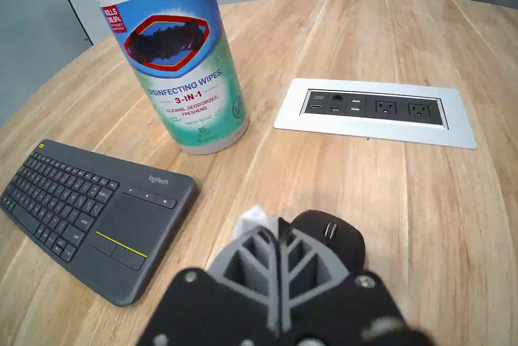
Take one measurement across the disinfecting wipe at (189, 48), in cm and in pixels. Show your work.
Actual span ≈ 9.7 cm
Endpoints: (131, 65), (226, 38)
Span in the image = √((226 - 131)² + (65 - 38)²) = 99 px
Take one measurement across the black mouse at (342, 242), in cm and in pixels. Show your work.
Actual span ≈ 6.1 cm
Endpoints: (304, 211), (364, 259)
Span in the image = √((364 - 304)² + (259 - 211)²) = 77 px
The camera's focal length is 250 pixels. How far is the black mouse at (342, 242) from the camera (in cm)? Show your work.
Distance from the camera = focal length × actual span / span in the image = 250 × 6.1 / 77 = 19.8 cm
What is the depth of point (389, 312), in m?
0.060
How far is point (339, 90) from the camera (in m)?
0.363
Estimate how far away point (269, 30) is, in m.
0.558
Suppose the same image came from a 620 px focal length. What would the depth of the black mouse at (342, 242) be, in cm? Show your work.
Distance from the camera = focal length × actual span / span in the image = 620 × 6.1 / 77 = 49.1 cm
